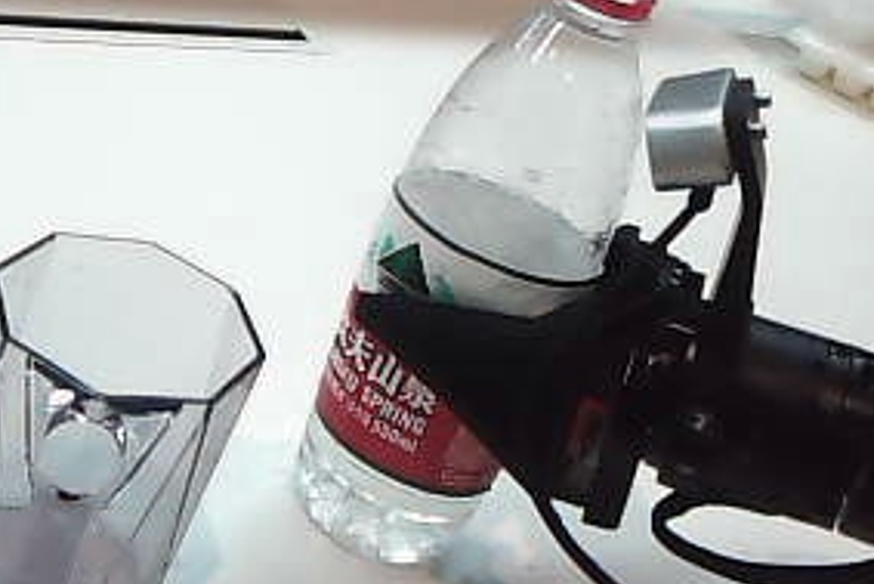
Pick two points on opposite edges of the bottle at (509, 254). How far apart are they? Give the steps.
Physical span: about 6.2 cm
Opposite edges: (394, 195), (575, 289)
Span in pixels = sqrt((575 - 394)^2 + (289 - 195)^2) = 204 px
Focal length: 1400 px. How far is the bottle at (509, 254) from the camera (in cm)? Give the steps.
Distance from the camera = focal length * physical span / span in pixels = 1400 * 6.2 / 204 = 42.5 cm
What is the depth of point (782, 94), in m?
1.095
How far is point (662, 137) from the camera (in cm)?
41.7
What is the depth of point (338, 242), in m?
0.687
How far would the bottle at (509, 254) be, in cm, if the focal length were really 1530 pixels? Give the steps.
Distance from the camera = focal length * physical span / span in pixels = 1530 * 6.2 / 204 = 46.5 cm
